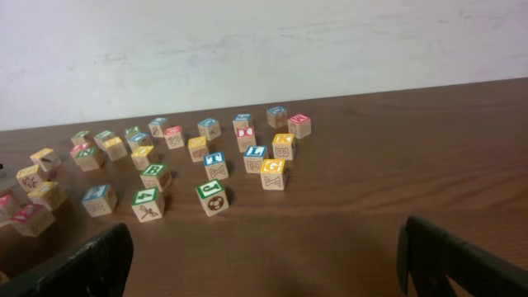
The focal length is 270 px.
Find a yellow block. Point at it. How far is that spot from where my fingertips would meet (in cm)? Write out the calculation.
Where the fingertips would meet: at (260, 245), depth ≈ 9.5 cm
Yellow block: at (272, 164), depth ≈ 35.7 cm
Ahead = object depth − fingertip depth = 35.7 − 9.5 = 26.2 cm
Right of the fingertips ≈ 1.5 cm
Down from the fingertips ≈ -1.2 cm
Straight-line distance = √(ahead² + right² + down²) = √(26.2² + 1.5² + (-1.2)²) = 26.3 cm
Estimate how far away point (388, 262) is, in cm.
25.0
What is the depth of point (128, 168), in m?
0.46
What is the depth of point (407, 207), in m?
0.30
